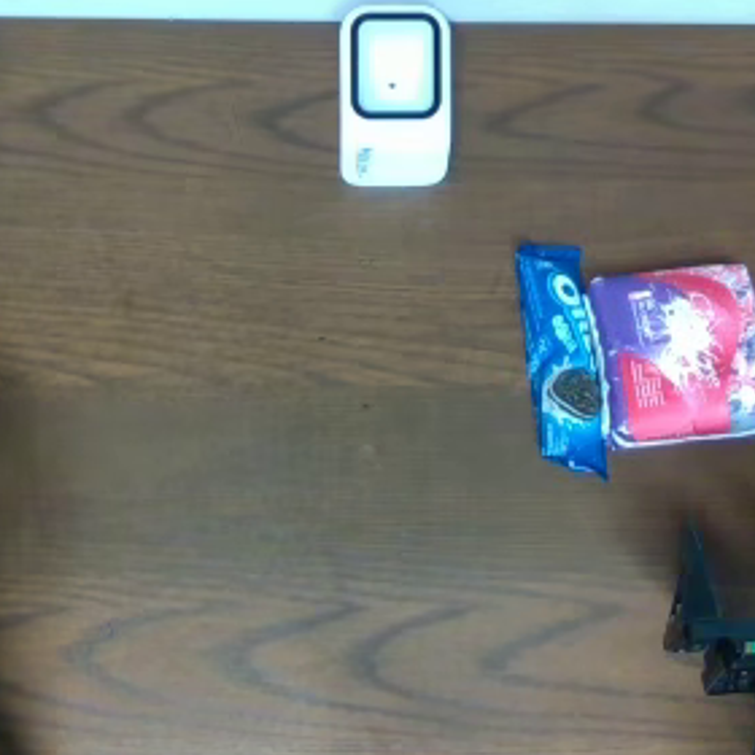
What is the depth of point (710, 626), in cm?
70.1
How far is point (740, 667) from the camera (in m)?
0.698
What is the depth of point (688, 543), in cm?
74.6
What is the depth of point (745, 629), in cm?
69.9
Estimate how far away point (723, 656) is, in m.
0.699
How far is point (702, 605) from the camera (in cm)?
70.9
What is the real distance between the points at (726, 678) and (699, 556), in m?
0.072
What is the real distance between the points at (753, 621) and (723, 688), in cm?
6.0
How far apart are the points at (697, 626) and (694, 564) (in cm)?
4.5
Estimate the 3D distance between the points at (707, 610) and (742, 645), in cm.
2.7
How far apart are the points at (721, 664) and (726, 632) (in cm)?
2.1
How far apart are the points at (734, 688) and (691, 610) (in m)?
0.071
